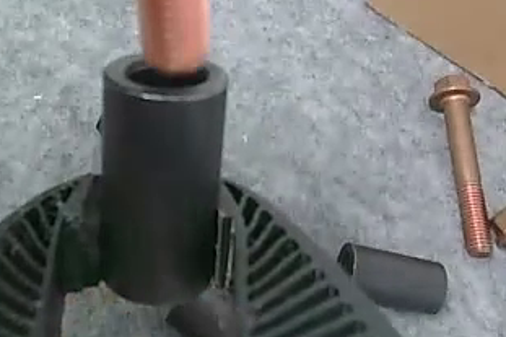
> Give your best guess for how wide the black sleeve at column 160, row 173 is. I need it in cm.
The real-world width of the black sleeve at column 160, row 173 is close to 2.0 centimeters.
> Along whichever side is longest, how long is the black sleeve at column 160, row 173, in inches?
Lengthwise, the black sleeve at column 160, row 173 comes in at around 1.5 inches.
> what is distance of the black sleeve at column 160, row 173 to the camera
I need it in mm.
The black sleeve at column 160, row 173 has a depth from the camera of 115 millimeters.
